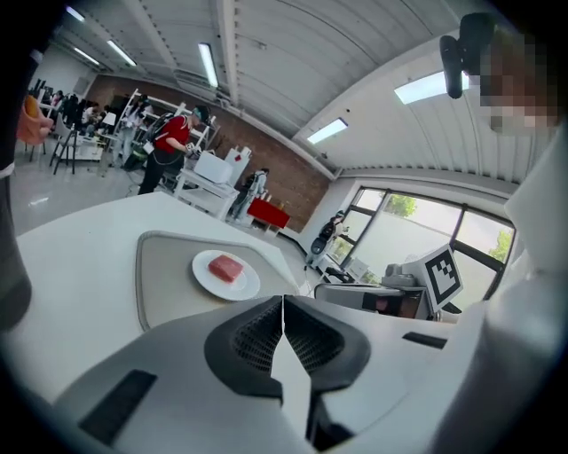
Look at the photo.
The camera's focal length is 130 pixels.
Query: Does the meat near (225, 266) fall at a range of less than 0.59 metres from the camera?
Result: yes
Query: Judging from the image, how far is point (211, 202) from the meat near (225, 266) (meters)?
Result: 1.37 metres
Query: How far into the scene is point (319, 155), counting from the camera (meters)?
Result: 3.71 metres
Query: Depth estimate for point (349, 125), please. Give it in meters.
Result: 1.99 metres
Query: I'd like the distance from the camera to point (222, 132). Give it in meters.
Result: 3.03 metres
